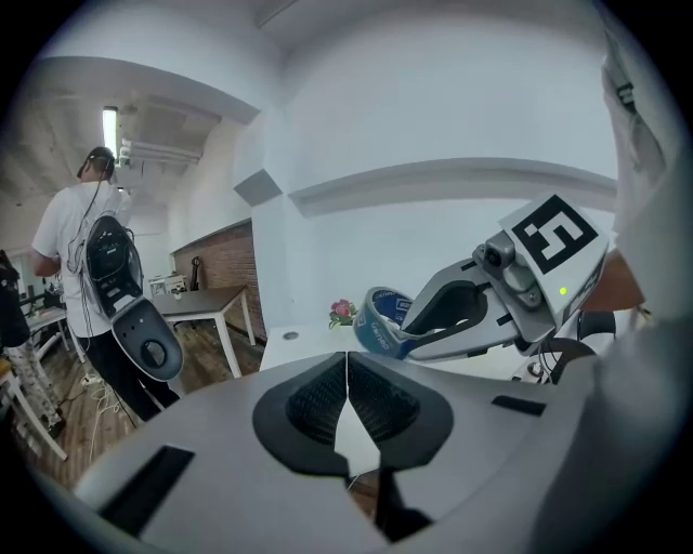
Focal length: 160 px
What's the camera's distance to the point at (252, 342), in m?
About 1.747 meters.
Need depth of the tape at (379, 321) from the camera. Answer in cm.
About 15.8 centimeters.
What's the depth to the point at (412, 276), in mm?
About 904 millimeters.
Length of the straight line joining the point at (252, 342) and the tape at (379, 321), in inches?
About 83.3 inches.
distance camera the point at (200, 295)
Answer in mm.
About 1271 millimeters.
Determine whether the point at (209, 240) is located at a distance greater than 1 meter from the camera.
Yes.
